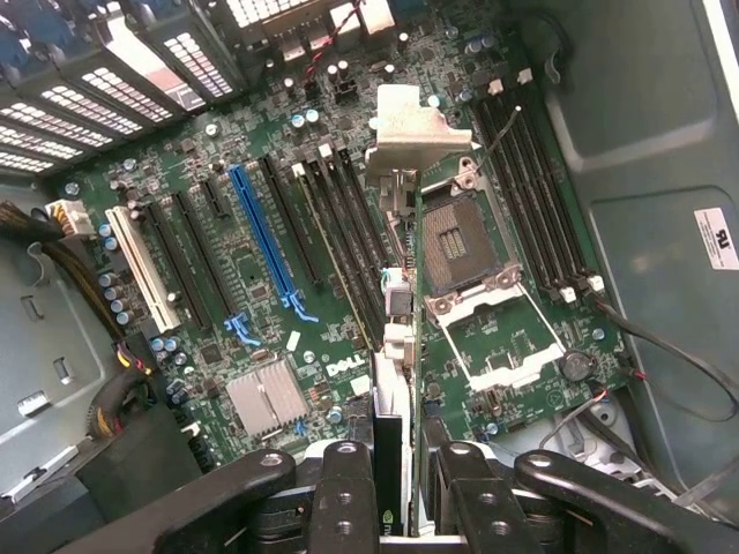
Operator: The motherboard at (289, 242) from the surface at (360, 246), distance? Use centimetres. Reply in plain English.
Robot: It comes to 4.8 cm.
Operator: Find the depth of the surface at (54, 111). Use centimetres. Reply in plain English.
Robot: I'd estimate 22.2 cm.
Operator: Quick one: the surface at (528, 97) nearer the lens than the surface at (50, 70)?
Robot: No.
